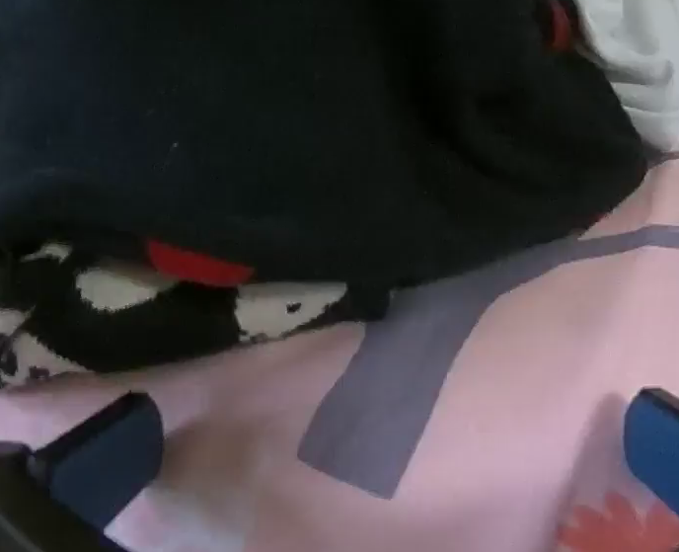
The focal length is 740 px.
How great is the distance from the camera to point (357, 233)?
0.504 ft

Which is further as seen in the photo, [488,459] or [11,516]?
[488,459]

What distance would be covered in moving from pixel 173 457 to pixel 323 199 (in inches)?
2.39

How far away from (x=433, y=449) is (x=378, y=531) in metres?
0.022

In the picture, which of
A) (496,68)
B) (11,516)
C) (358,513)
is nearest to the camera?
(11,516)

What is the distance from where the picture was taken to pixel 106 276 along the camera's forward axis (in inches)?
5.63

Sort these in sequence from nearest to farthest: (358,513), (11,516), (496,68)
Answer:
(11,516) → (358,513) → (496,68)

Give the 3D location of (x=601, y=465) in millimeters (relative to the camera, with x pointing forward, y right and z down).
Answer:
(135, 51, 38)

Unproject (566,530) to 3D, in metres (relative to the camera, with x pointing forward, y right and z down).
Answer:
(0.125, 0.041, 0.047)

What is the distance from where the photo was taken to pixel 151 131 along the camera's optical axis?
0.455 feet

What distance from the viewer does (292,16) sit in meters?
0.144

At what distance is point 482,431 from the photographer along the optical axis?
14.5 cm

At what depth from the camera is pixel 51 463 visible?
98 mm

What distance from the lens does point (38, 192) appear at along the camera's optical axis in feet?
0.423

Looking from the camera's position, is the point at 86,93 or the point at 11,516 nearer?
the point at 11,516

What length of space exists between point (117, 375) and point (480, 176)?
9.5cm

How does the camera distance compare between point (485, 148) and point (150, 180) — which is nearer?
point (150, 180)

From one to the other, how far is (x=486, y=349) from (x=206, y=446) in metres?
0.065

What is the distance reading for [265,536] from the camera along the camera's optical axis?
130mm

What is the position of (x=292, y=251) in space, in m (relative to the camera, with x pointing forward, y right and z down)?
(0.147, -0.009, -0.005)

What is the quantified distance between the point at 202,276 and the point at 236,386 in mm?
29

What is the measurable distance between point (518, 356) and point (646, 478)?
0.044 m

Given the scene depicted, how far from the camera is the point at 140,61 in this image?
0.456 ft
